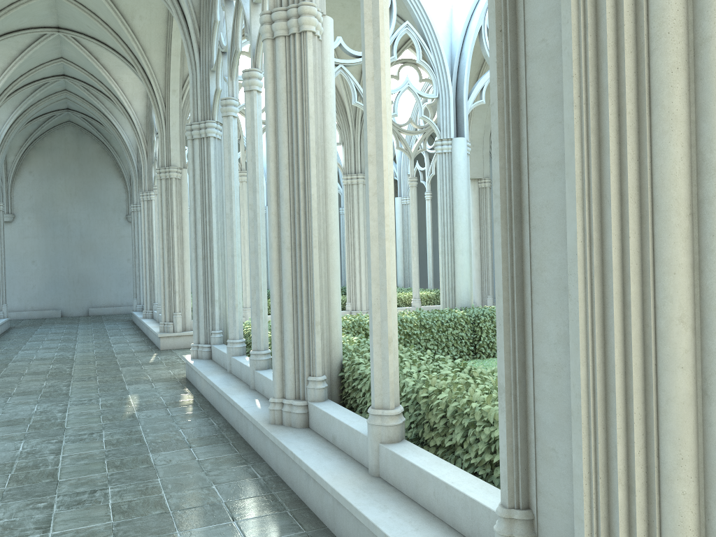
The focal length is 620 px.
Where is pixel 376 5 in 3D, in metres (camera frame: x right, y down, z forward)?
(0.12, -1.75, 4.12)

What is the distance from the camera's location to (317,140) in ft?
18.0

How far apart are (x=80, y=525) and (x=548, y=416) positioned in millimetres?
3567

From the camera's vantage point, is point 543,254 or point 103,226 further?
point 103,226

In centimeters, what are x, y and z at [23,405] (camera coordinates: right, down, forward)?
(-451, 184, 836)

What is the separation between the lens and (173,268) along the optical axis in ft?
45.6

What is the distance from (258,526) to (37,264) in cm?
2339

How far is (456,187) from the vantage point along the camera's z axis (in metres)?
11.5

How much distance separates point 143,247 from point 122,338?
3097mm

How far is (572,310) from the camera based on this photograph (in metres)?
2.08

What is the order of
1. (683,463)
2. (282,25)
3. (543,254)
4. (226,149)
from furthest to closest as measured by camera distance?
(226,149)
(282,25)
(543,254)
(683,463)

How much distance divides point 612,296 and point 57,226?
26.0 metres

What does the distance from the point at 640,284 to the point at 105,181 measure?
85.6 ft

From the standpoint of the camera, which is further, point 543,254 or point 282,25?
point 282,25

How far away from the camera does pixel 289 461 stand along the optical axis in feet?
16.3

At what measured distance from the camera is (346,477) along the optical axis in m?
4.14

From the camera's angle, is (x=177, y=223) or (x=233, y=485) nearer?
(x=233, y=485)

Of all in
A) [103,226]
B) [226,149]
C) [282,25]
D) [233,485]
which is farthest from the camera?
[103,226]

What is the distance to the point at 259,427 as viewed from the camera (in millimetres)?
5636

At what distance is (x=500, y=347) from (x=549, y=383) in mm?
231

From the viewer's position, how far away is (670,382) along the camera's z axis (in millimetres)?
1971

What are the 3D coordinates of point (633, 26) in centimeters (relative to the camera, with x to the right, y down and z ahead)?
(89, -79, 201)

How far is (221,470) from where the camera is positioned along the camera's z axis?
545cm
